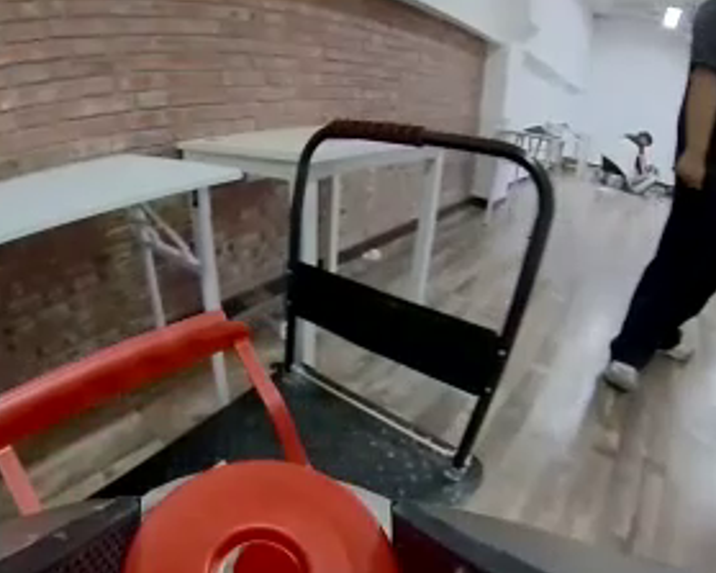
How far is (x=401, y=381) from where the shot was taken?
135.0 cm

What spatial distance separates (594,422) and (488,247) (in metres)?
1.586

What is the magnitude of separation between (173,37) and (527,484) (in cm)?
170.2

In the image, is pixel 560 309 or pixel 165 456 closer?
pixel 165 456

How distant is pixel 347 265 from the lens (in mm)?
2201

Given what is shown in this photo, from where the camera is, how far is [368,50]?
1.851m

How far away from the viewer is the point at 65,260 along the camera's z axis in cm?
96.5

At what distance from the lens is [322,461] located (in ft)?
2.638

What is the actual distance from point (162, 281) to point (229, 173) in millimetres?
757

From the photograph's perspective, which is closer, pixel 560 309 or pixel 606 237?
pixel 560 309

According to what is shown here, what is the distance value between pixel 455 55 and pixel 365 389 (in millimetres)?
2468

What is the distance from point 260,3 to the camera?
1.270m

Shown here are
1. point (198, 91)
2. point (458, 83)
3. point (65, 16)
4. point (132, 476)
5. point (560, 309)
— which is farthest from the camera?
point (458, 83)

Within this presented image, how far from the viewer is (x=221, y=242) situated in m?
1.460

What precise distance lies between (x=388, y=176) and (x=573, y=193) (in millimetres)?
3434

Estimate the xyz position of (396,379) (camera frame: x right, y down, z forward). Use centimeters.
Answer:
(14.0, 32.0, 135.4)

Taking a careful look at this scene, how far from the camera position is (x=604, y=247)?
114.99 inches

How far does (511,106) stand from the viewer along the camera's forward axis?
3213 mm

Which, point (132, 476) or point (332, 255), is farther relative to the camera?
point (332, 255)

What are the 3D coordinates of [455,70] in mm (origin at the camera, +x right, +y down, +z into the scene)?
(738, -1524, 2674)

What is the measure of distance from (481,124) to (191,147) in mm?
2831

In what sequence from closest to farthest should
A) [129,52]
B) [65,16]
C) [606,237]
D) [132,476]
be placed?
[132,476] → [65,16] → [129,52] → [606,237]

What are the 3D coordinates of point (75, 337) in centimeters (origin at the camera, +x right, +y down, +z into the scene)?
(-92.1, 15.9, 105.0)
